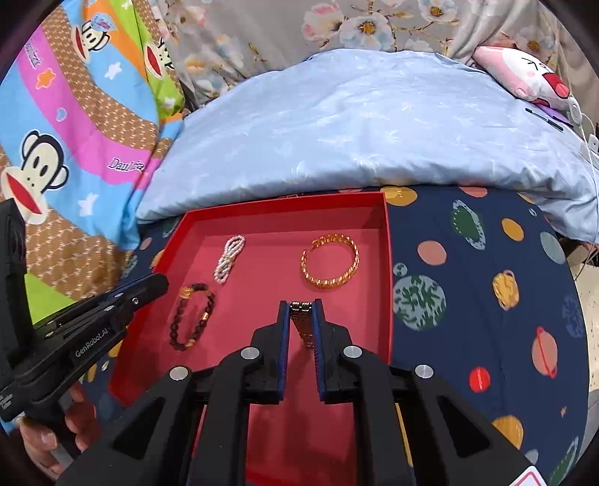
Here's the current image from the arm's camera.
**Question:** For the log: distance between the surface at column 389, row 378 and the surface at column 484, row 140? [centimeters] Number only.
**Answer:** 38.0

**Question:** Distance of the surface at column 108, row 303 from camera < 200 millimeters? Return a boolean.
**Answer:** True

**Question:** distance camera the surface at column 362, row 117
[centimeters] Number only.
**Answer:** 34.3

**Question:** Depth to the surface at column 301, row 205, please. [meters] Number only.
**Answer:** 0.232

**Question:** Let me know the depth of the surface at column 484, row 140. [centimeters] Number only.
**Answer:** 24.3

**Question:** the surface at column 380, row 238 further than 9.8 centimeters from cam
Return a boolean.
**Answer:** True

